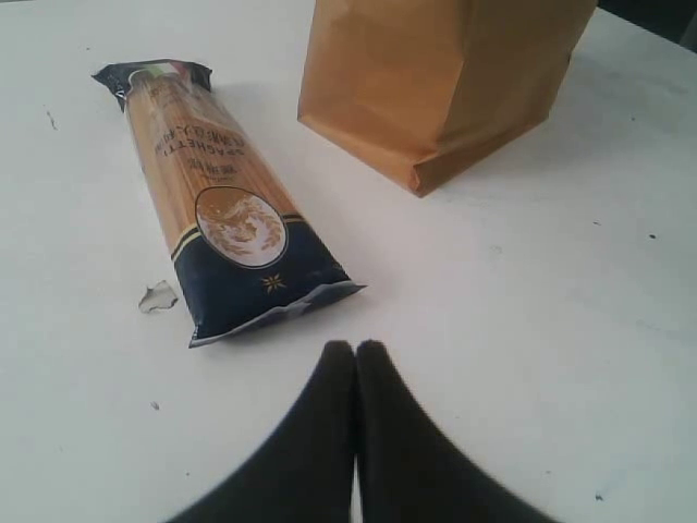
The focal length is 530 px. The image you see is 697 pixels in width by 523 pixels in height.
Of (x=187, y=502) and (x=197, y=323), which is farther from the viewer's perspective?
(x=197, y=323)

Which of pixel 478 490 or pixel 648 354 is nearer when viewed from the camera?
pixel 478 490

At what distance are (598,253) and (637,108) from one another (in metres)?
0.280

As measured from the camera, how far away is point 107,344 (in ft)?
0.898

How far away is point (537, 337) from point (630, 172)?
0.238m

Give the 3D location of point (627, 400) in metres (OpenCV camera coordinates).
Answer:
(0.150, 0.088, 0.290)

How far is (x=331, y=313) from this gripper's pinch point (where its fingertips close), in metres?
0.190

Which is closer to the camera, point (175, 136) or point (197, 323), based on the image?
point (197, 323)

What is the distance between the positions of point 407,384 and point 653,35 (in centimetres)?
74.0

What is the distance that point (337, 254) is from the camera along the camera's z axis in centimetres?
34.7

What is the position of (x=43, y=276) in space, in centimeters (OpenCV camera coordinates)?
(-17.0, 2.2, 30.1)

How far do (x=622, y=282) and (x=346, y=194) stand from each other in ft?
0.650

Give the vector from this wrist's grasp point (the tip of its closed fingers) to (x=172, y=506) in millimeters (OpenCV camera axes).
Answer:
(-73, 78, 101)

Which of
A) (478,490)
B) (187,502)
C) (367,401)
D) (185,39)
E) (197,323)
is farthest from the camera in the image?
(185,39)

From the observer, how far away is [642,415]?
284mm

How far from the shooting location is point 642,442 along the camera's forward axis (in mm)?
271

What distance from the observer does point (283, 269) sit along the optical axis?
29.9 cm

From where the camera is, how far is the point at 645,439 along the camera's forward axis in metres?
0.273

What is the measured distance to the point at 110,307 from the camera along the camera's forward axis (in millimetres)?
291

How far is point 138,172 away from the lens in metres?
0.384

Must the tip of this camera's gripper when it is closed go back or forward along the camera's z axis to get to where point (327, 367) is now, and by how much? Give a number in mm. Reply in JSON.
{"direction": "back", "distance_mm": 19}

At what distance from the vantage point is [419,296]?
0.328m

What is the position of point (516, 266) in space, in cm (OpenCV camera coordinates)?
(11.3, 2.0, 36.1)

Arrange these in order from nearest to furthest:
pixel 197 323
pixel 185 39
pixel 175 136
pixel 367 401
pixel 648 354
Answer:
1. pixel 367 401
2. pixel 197 323
3. pixel 648 354
4. pixel 175 136
5. pixel 185 39

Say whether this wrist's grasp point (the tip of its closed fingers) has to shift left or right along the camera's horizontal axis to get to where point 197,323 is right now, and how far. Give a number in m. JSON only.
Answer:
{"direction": "left", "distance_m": 0.077}

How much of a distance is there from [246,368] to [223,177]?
0.441 ft

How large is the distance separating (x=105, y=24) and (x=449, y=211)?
1.385ft
